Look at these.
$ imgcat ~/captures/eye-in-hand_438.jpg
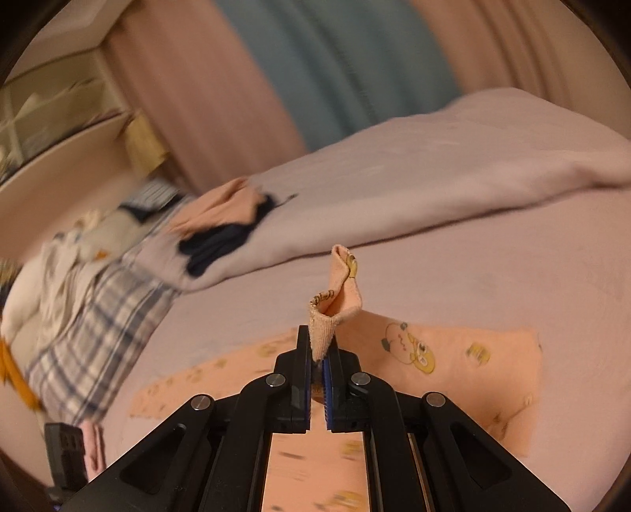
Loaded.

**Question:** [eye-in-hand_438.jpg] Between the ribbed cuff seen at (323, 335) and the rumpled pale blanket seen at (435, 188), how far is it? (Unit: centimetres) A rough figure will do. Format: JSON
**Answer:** {"estimate_cm": 41}

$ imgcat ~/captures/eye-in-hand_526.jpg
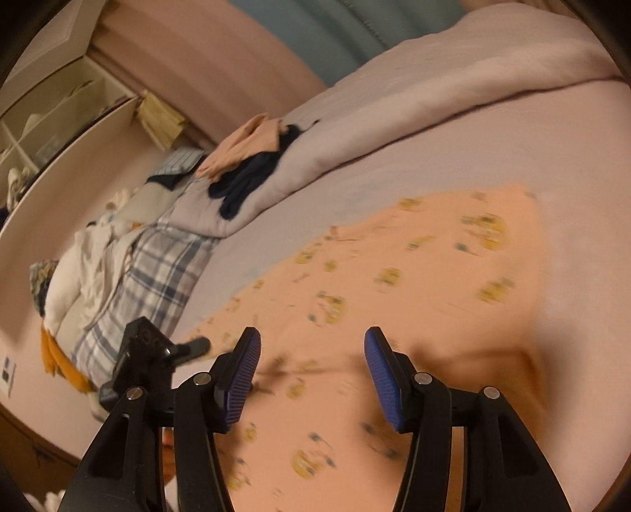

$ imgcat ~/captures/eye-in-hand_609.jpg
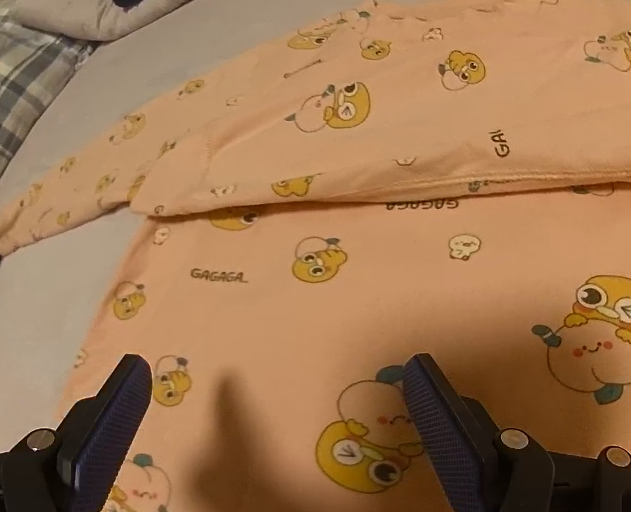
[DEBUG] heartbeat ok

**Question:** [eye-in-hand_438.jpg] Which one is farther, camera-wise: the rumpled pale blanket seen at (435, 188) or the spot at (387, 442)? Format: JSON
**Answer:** {"estimate": "rumpled pale blanket seen at (435, 188)"}

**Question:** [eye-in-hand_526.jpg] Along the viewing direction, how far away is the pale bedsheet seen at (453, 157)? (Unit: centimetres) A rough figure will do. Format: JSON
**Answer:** {"estimate_cm": 26}

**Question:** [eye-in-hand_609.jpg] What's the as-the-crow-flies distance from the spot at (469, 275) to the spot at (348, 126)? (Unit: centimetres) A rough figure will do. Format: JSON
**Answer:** {"estimate_cm": 11}

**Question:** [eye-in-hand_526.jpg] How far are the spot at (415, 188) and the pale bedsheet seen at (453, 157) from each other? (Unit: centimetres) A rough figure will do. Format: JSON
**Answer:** {"estimate_cm": 8}

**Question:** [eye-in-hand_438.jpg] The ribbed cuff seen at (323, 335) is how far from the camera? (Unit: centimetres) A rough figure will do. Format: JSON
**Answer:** {"estimate_cm": 10}

